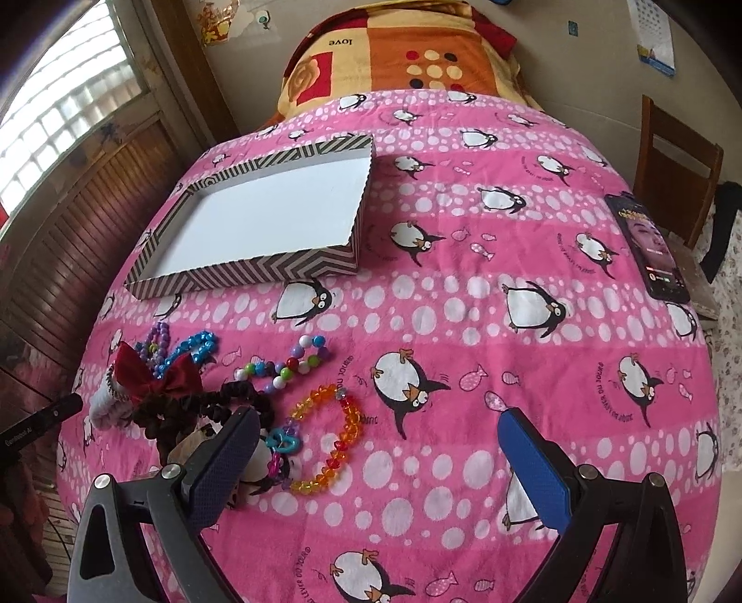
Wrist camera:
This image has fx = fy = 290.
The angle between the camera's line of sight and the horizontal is 54 deg.
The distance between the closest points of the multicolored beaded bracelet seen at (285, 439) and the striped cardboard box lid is 9.4 cm.
